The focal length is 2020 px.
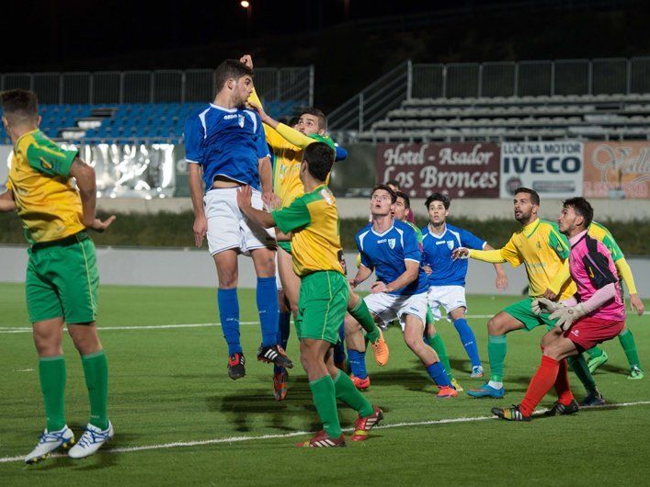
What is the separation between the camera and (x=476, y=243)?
24696 mm

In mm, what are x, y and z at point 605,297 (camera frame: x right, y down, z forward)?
(2292, 440, 16555)

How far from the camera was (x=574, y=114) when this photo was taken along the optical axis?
6817 cm

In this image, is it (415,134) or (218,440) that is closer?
(218,440)

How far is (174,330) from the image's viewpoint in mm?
31736

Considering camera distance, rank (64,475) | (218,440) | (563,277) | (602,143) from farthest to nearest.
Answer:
(602,143)
(563,277)
(218,440)
(64,475)

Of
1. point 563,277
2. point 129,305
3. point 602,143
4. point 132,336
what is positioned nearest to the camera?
point 563,277

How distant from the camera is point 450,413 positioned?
17.2 m

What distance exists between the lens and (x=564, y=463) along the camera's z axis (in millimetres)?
13176

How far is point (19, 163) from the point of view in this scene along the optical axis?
12665mm

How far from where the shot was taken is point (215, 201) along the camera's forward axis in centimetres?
1615

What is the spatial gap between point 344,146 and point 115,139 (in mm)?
9923

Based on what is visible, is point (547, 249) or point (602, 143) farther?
point (602, 143)

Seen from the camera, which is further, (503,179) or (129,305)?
(503,179)

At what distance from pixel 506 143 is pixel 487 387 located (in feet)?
135

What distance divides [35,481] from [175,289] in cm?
4189

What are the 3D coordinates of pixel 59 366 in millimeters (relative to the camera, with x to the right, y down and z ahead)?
(-1688, 780, 12858)

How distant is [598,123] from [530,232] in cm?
4529

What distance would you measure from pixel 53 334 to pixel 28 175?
40.0 inches

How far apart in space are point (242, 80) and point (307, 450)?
3699 mm

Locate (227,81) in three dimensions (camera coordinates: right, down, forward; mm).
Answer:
(-778, -1295, 16149)

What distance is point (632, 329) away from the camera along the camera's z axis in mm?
33731

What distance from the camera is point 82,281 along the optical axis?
1268cm
